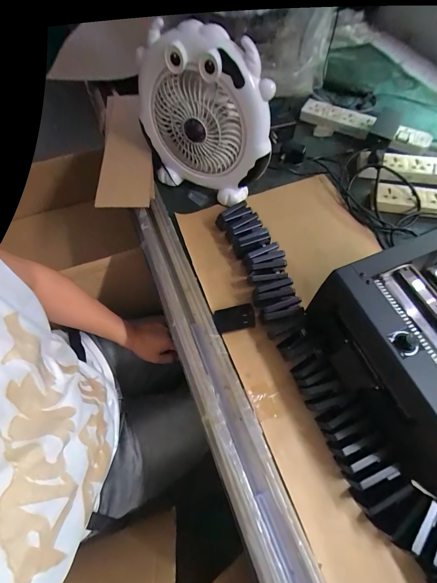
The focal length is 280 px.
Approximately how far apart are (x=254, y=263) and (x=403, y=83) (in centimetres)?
75.2

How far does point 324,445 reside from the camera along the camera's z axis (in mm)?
395

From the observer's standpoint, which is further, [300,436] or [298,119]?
[298,119]

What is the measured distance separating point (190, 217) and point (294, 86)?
1.183ft

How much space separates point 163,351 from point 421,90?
37.00 inches

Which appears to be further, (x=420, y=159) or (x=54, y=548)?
(x=420, y=159)

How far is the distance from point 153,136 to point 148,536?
746mm

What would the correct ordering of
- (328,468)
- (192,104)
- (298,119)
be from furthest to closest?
(298,119) > (192,104) > (328,468)

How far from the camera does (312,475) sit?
0.380 meters

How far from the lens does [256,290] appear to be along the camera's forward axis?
46.5 centimetres

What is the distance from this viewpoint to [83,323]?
50.8 cm

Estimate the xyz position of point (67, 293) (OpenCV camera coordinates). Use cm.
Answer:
(-25.8, 0.4, 47.4)

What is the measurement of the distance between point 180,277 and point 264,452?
30.8cm

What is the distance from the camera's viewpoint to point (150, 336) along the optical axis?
574 mm

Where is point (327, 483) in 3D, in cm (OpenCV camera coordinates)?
(14.8, 26.0, 37.7)

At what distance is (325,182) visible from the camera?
60.2 centimetres

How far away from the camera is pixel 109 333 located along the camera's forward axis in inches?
21.39

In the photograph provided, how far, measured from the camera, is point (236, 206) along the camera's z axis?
0.551 metres

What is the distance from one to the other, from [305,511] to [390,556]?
0.108 metres

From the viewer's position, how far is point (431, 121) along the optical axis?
0.702m

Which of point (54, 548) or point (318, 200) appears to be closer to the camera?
point (54, 548)

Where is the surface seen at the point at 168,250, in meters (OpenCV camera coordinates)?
(-0.095, -0.079, 0.532)

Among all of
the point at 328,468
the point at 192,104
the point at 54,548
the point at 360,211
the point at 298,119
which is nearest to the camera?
the point at 54,548
